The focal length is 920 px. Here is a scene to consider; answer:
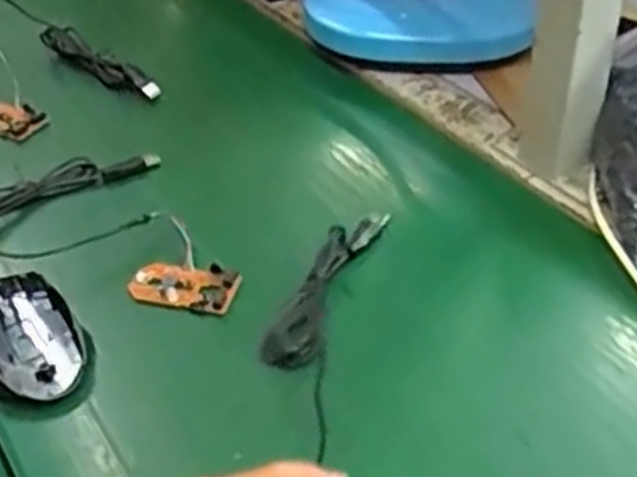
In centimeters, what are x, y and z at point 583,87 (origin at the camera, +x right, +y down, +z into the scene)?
(17.9, -10.2, 63.2)

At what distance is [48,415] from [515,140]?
0.403 m

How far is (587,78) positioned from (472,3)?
0.815ft

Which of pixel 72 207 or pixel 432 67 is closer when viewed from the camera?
pixel 72 207

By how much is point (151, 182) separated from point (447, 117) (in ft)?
0.800

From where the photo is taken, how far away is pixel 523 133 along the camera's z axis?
27.78 inches

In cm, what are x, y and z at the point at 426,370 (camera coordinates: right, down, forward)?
(7.8, 9.6, 67.3)

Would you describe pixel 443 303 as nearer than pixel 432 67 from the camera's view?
Yes

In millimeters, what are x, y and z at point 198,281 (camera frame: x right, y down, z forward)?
(-79, 28, 598)

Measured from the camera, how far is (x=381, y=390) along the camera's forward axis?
68.1 centimetres

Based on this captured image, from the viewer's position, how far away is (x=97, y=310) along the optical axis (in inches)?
24.42

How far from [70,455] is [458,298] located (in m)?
0.313

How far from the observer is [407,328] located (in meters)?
0.693

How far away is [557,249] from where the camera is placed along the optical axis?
2.179ft

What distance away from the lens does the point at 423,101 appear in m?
0.774

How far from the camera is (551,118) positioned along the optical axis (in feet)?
2.159

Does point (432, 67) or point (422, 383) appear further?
point (432, 67)

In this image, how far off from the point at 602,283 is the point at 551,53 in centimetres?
16.3

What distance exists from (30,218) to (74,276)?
0.083 m

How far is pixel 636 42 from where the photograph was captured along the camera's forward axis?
0.690 metres

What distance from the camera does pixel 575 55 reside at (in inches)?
23.85
